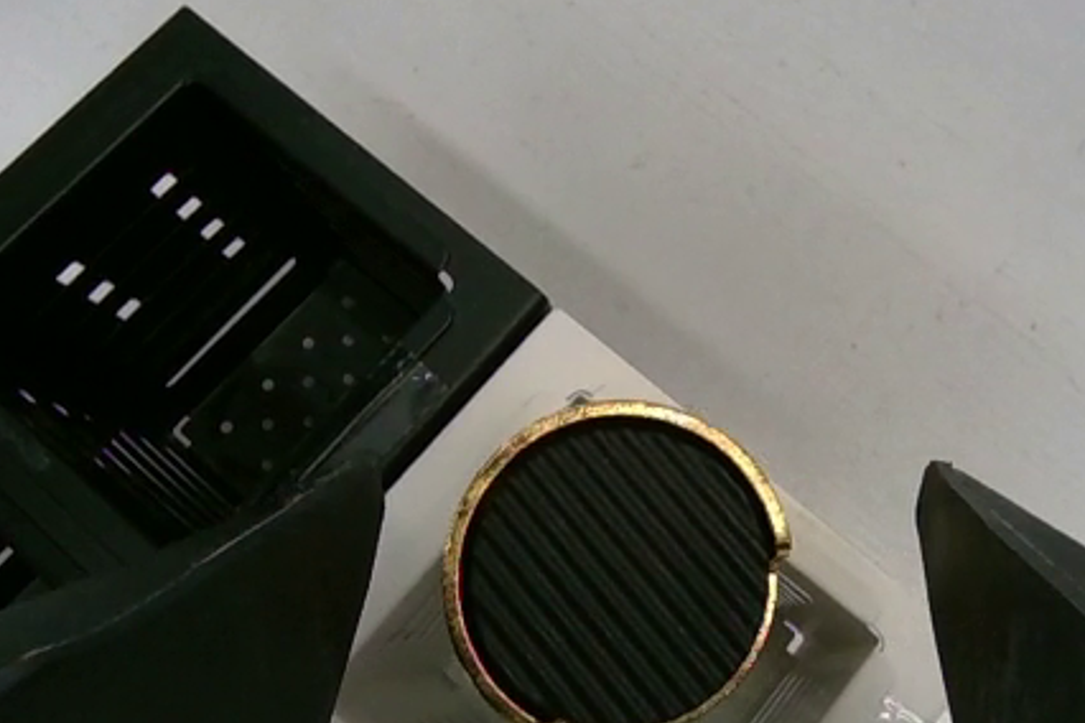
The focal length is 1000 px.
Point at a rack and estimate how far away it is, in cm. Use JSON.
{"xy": [360, 166], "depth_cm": 20.8}
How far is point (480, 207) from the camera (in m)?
0.35
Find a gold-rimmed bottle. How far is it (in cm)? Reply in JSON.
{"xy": [615, 571], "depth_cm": 12.4}
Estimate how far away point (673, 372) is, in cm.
33.3
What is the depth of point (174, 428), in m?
0.30
